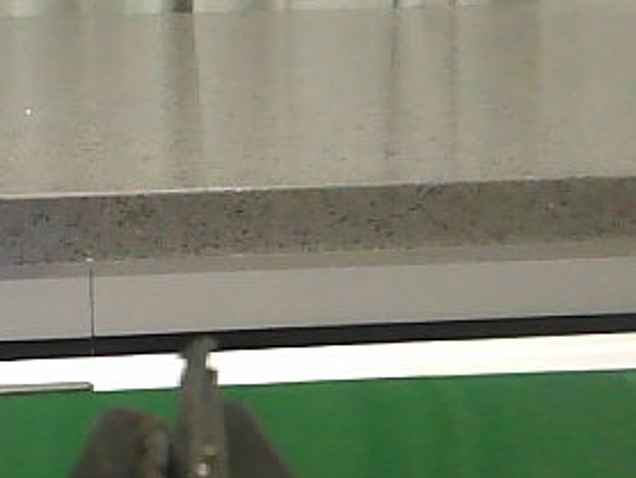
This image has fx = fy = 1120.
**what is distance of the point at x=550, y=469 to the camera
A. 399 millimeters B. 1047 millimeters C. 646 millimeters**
A

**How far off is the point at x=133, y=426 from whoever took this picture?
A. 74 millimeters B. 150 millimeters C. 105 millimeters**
C

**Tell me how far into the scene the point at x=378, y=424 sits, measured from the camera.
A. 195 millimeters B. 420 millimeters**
B

